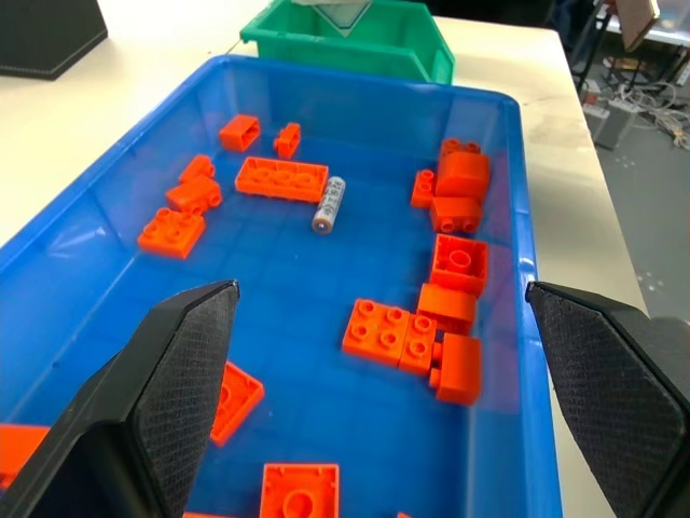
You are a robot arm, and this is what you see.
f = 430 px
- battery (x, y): [329, 204]
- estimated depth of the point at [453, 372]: 8 inches
